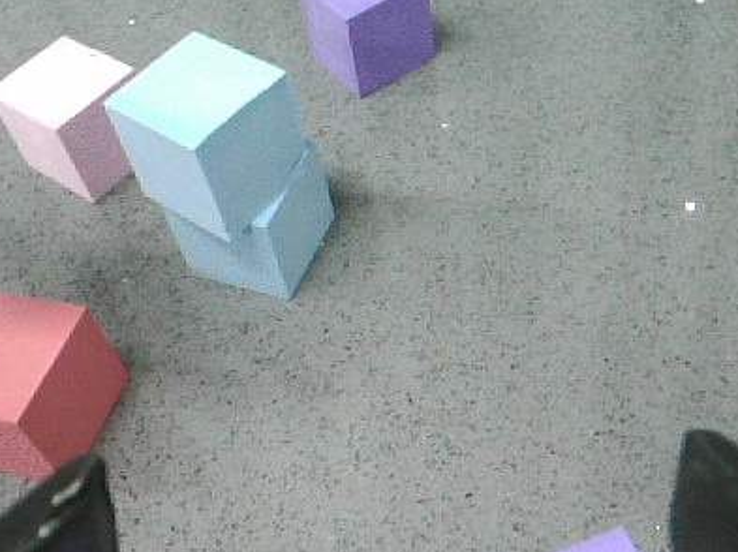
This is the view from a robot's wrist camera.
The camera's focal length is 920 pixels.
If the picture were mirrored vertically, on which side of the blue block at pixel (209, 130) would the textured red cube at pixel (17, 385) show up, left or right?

Left.

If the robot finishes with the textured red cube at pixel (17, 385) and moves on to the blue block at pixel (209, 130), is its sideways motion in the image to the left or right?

Right.

